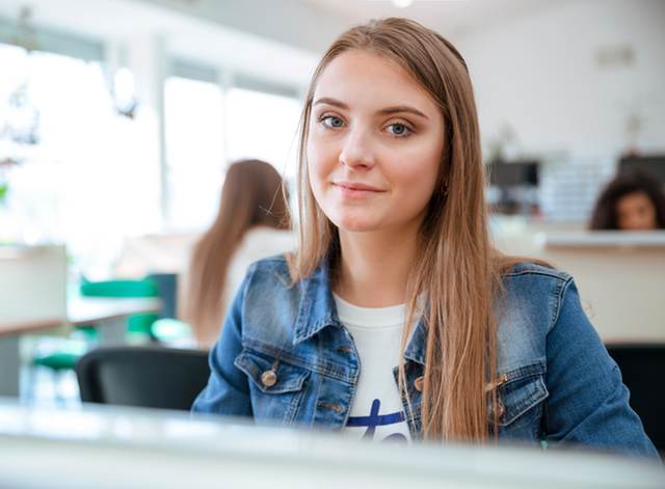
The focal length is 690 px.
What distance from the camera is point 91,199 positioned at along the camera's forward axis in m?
6.27

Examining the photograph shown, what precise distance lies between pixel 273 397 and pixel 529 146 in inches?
333

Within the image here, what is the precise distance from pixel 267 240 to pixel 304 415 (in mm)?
1371

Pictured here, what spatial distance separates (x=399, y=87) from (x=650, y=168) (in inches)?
261

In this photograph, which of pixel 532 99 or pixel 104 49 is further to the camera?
pixel 532 99

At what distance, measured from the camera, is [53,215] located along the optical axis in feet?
19.6

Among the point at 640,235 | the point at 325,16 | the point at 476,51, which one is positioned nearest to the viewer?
the point at 640,235

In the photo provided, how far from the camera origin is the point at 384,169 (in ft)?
3.38

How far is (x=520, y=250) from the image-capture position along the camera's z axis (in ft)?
8.00

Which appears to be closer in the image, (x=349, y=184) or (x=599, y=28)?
(x=349, y=184)

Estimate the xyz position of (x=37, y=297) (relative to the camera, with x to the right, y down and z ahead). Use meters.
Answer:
(-1.14, 0.21, 2.68)

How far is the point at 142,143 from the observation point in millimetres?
6469

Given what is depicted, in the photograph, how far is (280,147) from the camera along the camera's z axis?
8594mm

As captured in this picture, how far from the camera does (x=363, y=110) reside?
1028mm

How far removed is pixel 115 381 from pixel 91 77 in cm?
545

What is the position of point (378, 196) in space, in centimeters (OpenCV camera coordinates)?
(7, -7, 103)

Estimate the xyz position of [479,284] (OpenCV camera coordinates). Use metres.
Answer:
(0.22, 0.06, 1.04)

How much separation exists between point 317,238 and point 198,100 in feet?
21.4

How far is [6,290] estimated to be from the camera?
2.61 metres

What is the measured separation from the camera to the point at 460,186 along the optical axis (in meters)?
1.09

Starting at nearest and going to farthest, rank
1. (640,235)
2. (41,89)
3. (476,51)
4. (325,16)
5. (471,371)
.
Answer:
(471,371), (640,235), (41,89), (325,16), (476,51)

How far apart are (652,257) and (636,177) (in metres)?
1.62

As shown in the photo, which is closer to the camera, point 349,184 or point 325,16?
point 349,184
